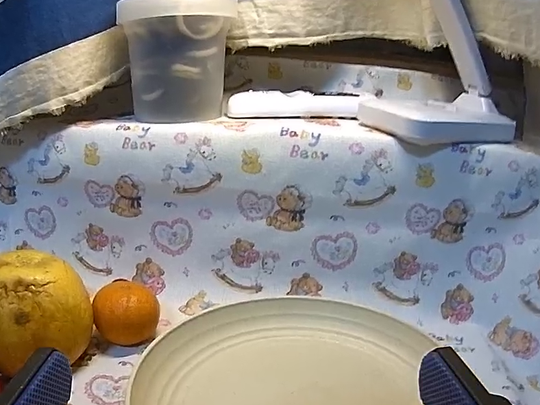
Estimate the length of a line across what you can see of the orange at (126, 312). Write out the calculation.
Actual size ≈ 4.6 cm
Edges: (126, 280), (126, 345)
Apparent size = 345 − 280 = 65 px
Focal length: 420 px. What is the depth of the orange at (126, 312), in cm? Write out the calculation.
Distance from the camera = focal length × actual size ÷ apparent size = 420 × 4.6 ÷ 65 = 29.7 cm
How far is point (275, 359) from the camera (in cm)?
26.7
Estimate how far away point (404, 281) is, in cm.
32.5
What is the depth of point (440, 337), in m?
0.30
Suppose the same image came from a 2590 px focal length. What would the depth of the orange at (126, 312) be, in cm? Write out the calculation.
Distance from the camera = focal length × actual size ÷ apparent size = 2590 × 4.6 ÷ 65 = 183.3 cm
